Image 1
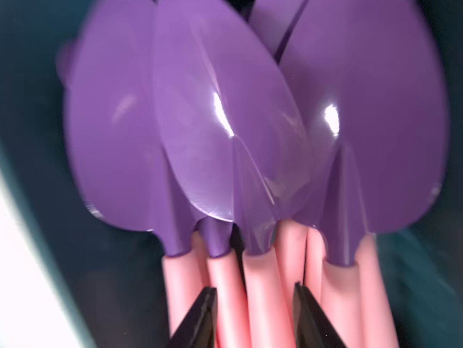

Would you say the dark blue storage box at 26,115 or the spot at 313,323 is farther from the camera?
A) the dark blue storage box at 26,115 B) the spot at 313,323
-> A) the dark blue storage box at 26,115
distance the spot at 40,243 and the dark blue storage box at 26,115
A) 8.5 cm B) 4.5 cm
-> B) 4.5 cm
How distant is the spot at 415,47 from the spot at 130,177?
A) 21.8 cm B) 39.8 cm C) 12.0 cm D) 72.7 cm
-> C) 12.0 cm
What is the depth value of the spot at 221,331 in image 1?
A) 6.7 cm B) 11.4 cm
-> B) 11.4 cm
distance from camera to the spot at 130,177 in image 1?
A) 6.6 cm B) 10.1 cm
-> B) 10.1 cm
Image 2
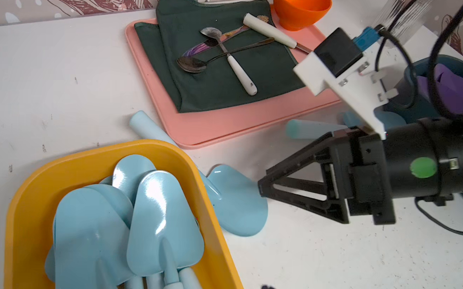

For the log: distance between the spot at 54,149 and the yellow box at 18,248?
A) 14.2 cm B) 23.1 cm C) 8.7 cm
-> A) 14.2 cm
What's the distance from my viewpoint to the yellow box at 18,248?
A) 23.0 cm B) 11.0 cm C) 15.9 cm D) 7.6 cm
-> C) 15.9 cm
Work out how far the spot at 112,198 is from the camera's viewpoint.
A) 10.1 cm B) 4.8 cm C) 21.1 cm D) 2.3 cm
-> C) 21.1 cm
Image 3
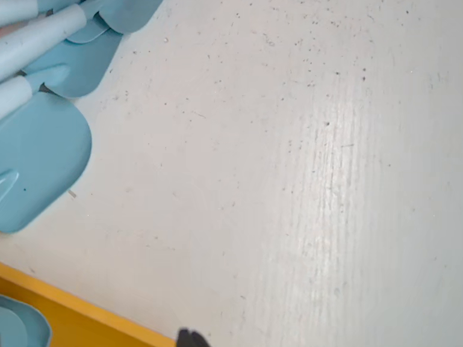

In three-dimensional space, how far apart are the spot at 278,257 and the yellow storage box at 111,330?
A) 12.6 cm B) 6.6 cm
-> A) 12.6 cm
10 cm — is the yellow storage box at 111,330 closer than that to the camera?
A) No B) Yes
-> A) No
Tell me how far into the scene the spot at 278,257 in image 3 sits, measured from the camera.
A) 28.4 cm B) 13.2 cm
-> A) 28.4 cm
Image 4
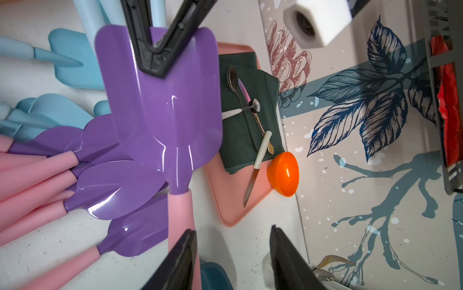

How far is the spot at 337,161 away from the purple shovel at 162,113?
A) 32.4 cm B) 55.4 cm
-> B) 55.4 cm
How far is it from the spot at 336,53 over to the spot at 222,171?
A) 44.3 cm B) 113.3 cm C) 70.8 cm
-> A) 44.3 cm
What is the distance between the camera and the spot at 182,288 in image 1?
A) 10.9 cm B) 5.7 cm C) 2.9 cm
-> A) 10.9 cm
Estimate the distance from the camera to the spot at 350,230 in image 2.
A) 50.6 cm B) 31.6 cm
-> B) 31.6 cm
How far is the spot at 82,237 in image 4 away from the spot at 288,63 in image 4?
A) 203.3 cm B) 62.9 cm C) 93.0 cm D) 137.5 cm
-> B) 62.9 cm
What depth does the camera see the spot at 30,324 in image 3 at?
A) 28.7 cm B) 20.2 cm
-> B) 20.2 cm
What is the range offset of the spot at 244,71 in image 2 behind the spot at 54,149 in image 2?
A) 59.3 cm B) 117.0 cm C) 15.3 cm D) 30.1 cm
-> C) 15.3 cm
